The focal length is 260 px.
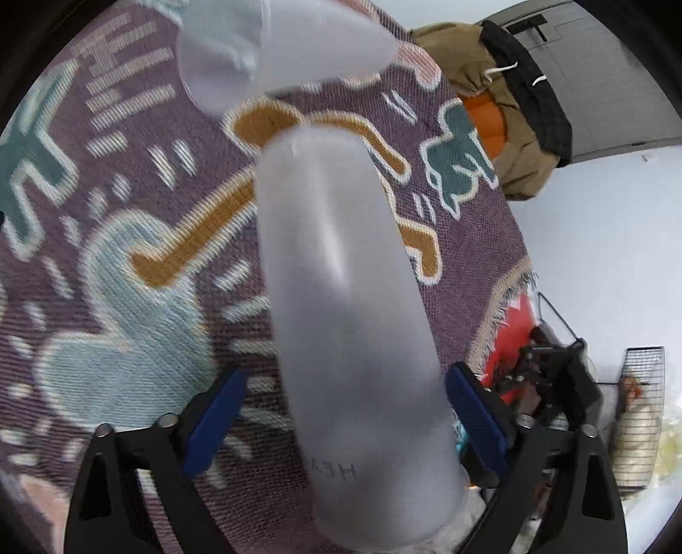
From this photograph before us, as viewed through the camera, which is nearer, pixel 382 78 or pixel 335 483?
pixel 335 483

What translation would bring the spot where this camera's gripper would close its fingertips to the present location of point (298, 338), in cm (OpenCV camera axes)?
(-1.8, -2.0, -3.4)

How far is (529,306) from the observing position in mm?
338

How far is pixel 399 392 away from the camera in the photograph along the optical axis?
8.9 cm

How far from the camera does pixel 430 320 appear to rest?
7.64 inches

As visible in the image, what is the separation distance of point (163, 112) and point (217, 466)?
0.644ft

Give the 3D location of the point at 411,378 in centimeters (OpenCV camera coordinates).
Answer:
(2.5, 3.2, 9.2)

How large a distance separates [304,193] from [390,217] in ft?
0.123

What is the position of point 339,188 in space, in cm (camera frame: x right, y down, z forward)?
(-0.2, -3.9, 9.4)

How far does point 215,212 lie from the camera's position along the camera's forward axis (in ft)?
0.376

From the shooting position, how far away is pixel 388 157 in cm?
18.1

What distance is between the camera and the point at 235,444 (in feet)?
0.366

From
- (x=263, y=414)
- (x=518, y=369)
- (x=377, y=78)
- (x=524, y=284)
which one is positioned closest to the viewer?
(x=263, y=414)

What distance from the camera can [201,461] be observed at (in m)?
0.062

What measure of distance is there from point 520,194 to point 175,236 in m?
0.820

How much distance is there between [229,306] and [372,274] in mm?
70

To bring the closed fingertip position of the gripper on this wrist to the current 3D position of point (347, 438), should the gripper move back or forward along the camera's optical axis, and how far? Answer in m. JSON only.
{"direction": "back", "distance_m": 0.043}

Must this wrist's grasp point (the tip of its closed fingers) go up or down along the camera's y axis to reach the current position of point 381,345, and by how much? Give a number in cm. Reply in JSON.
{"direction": "up", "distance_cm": 1.8}

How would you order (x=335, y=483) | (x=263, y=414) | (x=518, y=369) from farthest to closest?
(x=518, y=369)
(x=263, y=414)
(x=335, y=483)

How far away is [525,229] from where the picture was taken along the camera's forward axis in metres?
0.905

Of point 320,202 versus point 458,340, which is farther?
point 458,340

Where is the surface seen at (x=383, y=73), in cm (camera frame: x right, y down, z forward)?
(3.7, -20.7, 18.2)

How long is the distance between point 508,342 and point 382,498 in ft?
0.921

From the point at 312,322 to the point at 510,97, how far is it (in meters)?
0.836

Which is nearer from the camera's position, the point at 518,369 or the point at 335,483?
the point at 335,483

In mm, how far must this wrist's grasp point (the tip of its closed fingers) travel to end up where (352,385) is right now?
41

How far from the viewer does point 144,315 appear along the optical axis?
94 millimetres
